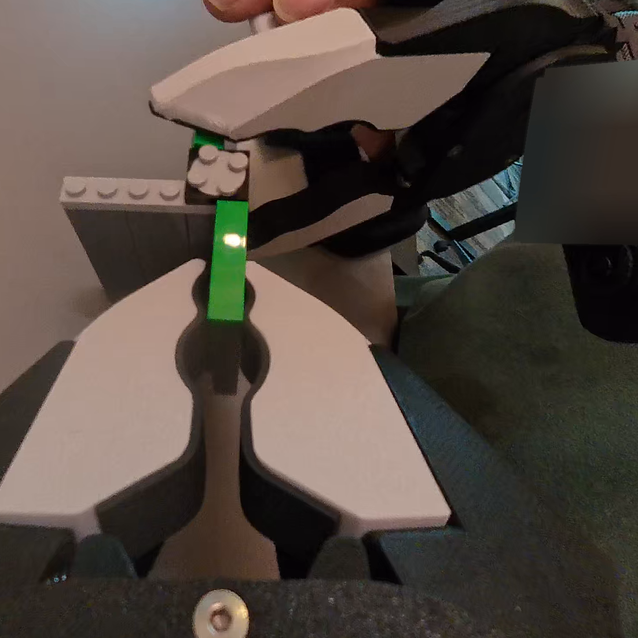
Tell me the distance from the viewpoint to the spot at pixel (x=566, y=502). 217mm.
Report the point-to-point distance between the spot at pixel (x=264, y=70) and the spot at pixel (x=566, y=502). 203mm.
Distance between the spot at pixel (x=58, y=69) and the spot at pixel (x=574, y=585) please 222mm.
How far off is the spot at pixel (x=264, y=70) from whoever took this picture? 110mm.
